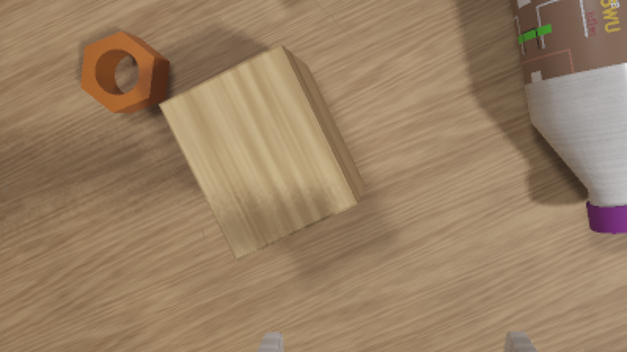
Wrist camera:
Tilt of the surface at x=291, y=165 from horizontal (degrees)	0
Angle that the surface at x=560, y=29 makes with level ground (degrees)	43
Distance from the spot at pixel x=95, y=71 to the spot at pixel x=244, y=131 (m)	0.119
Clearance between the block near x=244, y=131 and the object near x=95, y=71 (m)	0.032
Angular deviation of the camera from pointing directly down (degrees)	10
